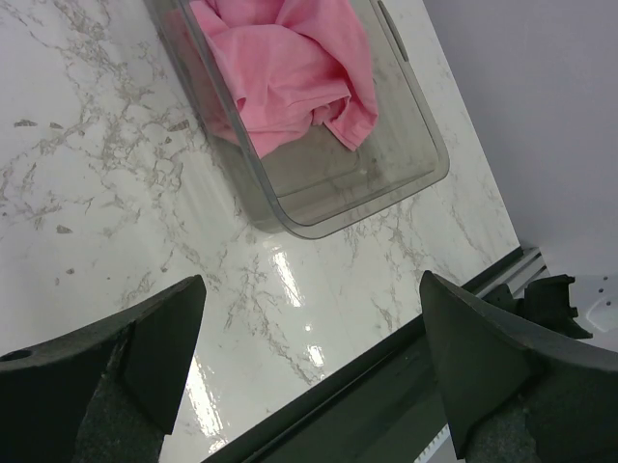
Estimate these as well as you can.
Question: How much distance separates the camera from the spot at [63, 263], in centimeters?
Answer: About 29.0 centimeters.

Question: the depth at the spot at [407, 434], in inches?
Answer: Around 17.8 inches.

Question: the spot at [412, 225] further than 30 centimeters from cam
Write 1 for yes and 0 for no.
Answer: 1

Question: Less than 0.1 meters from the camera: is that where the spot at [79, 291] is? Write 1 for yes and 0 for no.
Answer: 0

